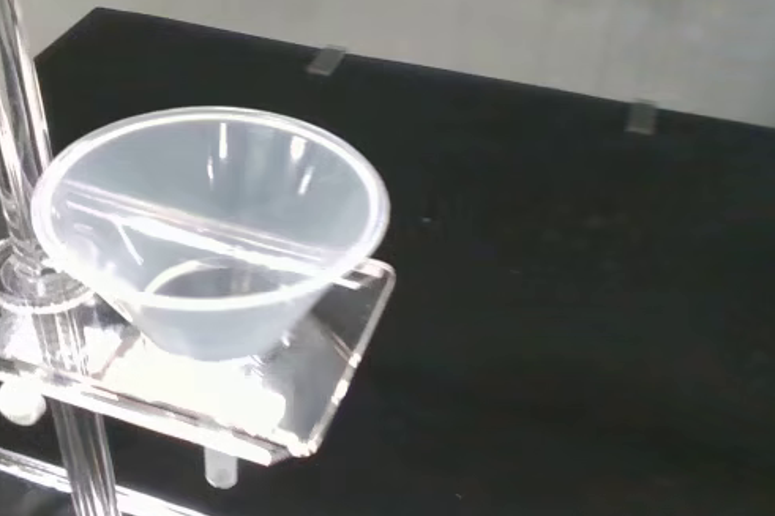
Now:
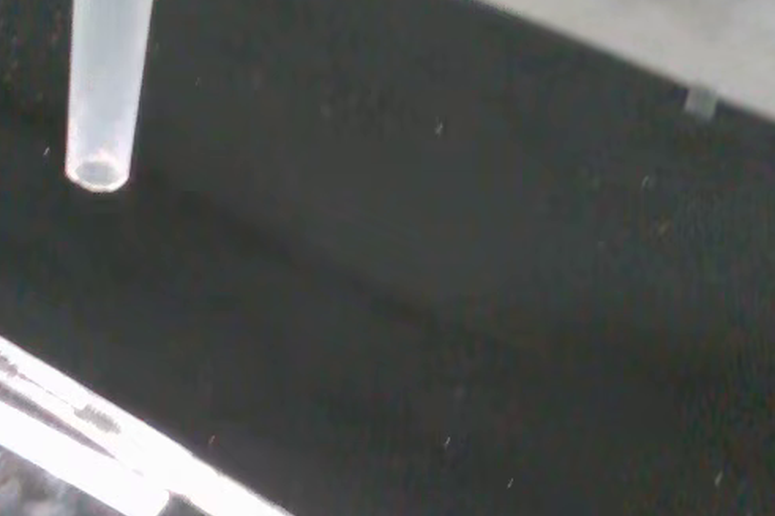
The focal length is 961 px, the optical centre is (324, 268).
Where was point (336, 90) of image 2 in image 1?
hidden
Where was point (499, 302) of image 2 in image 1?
[489, 363]
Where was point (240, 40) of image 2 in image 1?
hidden
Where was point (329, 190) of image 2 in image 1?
hidden
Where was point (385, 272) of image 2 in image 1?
[404, 362]
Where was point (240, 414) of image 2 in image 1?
[325, 505]
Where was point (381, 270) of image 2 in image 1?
[400, 362]
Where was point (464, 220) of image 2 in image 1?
[456, 297]
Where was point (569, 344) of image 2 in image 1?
[543, 384]
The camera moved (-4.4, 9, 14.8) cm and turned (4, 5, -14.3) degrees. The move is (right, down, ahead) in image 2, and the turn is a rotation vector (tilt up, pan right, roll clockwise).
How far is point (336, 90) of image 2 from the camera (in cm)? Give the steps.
Match in image 1: hidden, so can't triangulate
Estimated depth: about 48.5 cm
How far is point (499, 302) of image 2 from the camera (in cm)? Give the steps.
Match in image 1: (489, 363)
Lens distortion: small
Corrected for the turn = (489, 363) rotated by (-4, -5, 14.3) degrees = (369, 457)
Shift in y = 457 - 302 = 155 px
Pixels from centre = 457 - 268 = 189 px
Depth = (focal length * move down - pixels from centre * move ahead) / shift = (961 * 9 - 189 * 14.8) / 155 = (8649 - 2797.2) / 155 = 5851.8 / 155 = 37.8 cm
